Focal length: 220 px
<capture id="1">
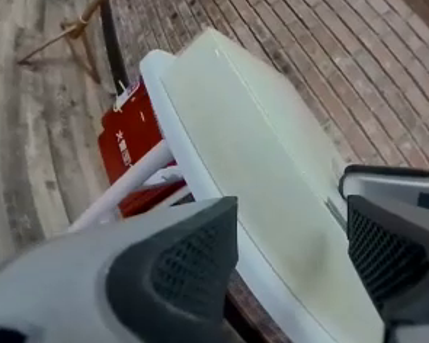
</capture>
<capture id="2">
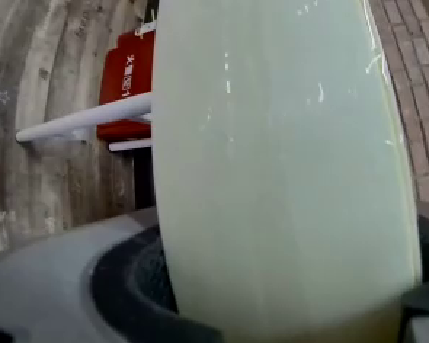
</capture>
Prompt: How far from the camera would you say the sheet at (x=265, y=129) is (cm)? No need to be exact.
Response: 7

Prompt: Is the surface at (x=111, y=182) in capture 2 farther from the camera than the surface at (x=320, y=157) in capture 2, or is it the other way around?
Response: surface at (x=111, y=182) in capture 2

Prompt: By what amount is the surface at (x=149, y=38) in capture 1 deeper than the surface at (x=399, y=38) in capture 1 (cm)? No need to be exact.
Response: 58

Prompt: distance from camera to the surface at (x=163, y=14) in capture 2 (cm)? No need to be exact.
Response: 8

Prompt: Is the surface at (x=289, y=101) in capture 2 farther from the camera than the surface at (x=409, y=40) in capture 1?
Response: no

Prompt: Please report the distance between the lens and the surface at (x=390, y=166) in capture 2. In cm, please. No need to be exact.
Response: 5

